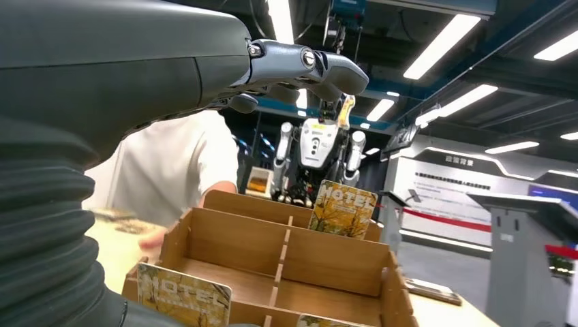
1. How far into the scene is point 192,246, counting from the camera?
322 mm
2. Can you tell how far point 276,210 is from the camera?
345 mm
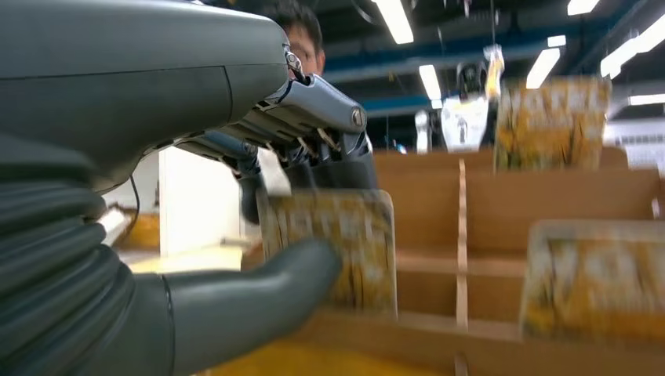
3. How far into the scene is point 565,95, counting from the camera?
201 mm
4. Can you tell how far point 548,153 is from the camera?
211 mm
